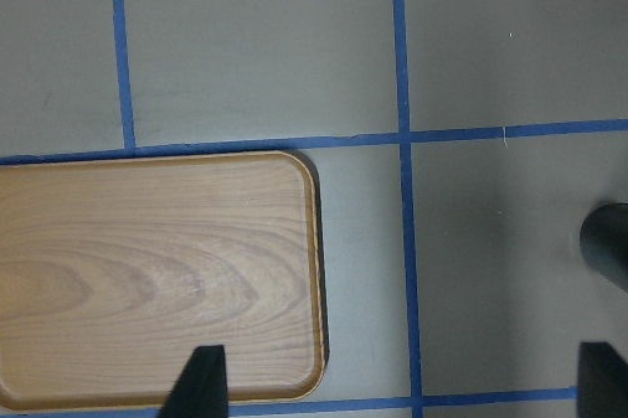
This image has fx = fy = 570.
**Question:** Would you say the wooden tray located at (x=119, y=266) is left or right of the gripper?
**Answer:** left

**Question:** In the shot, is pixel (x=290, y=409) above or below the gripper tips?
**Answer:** below

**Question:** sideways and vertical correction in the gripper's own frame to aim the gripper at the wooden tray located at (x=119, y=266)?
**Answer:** left: 222 mm / down: 83 mm

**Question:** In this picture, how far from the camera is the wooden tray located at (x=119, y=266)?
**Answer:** ~515 mm

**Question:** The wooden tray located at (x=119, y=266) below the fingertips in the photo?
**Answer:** no

